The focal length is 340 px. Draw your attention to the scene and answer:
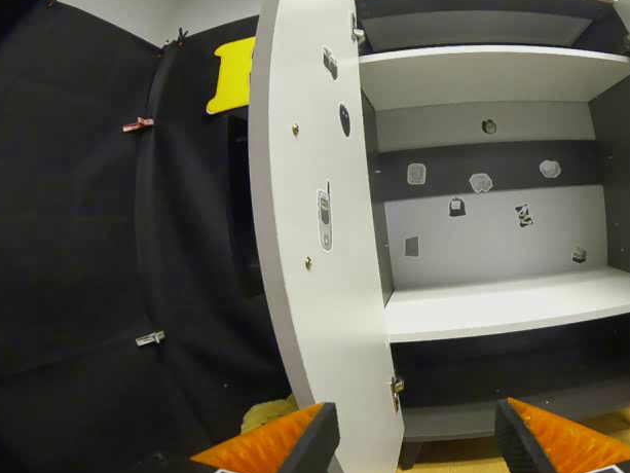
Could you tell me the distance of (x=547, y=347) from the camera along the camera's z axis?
0.535 meters

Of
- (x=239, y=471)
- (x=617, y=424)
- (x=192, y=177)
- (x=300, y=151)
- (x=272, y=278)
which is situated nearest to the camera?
(x=239, y=471)

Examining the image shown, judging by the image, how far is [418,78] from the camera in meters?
0.473

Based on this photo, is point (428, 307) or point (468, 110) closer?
point (428, 307)

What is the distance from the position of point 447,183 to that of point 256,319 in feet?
2.110

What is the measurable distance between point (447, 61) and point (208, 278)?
0.830 m

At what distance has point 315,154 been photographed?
0.813 ft

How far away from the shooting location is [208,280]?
91.2cm

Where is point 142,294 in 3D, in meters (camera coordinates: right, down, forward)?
(-0.529, 0.179, 0.872)

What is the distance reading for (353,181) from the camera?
34.6cm

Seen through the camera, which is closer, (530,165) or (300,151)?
(300,151)

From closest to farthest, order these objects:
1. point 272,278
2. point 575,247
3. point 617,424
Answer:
1. point 272,278
2. point 617,424
3. point 575,247

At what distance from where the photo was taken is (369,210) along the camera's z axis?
0.411m

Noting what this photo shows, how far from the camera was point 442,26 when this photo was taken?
0.504 metres

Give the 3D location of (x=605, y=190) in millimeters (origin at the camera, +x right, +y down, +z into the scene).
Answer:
(592, -123, 481)

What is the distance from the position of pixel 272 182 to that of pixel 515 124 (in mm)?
617

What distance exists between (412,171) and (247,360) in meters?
0.736

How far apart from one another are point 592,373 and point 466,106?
2.194 feet

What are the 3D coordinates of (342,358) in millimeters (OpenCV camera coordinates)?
(18, 111, 250)

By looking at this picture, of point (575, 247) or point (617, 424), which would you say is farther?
point (575, 247)

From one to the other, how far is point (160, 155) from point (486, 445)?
1.192 m

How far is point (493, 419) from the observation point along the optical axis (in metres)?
0.372

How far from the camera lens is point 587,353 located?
45.2cm
